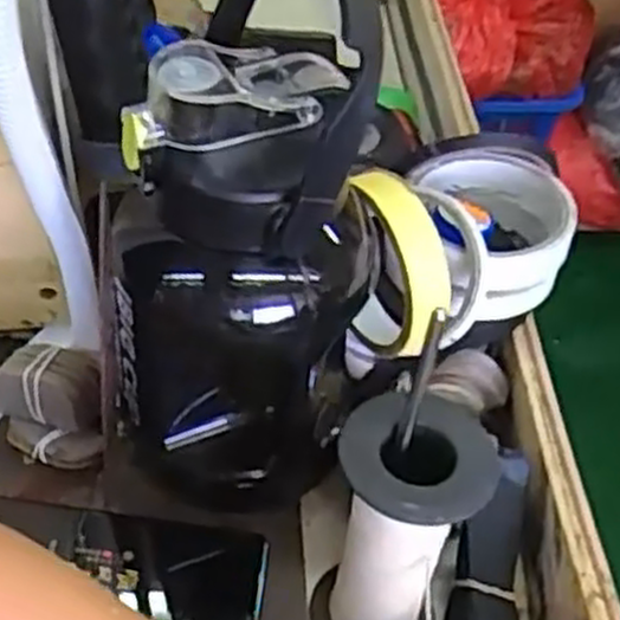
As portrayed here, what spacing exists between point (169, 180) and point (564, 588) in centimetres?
24.9

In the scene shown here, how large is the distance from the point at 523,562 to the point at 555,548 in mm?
26

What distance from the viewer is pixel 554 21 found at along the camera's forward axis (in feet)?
5.626

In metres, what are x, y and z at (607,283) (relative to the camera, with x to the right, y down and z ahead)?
(0.581, -0.053, 1.967)

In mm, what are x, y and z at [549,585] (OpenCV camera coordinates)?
(107, 126, 448)

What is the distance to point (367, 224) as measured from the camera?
44.1 cm

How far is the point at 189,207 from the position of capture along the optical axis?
376 mm

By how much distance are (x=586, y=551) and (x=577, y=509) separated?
0.80 inches

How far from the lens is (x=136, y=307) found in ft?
1.379

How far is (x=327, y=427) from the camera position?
51.0cm

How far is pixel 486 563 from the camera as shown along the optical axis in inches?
17.62

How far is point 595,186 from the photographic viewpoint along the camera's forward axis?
5.974 feet

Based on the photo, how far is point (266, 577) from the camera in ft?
1.545

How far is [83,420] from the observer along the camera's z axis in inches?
19.24

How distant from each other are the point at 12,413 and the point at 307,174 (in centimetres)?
24.3

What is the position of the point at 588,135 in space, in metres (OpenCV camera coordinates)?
(0.501, -0.321, 1.804)

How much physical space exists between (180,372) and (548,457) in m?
0.186
